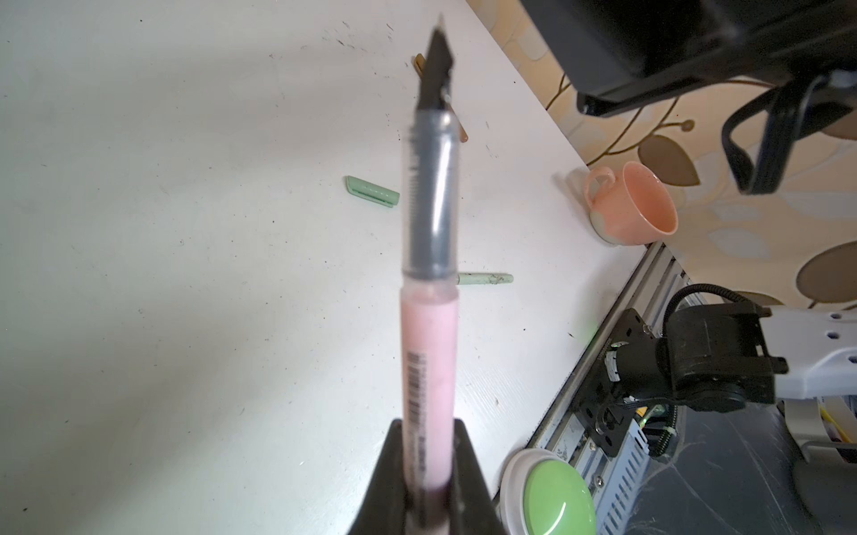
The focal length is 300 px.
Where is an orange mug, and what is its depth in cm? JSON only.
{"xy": [632, 208], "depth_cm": 41.7}
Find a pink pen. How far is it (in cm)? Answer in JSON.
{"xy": [426, 197], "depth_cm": 5.1}
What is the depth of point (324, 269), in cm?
27.7
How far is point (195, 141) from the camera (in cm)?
26.7
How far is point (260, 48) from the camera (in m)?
0.332
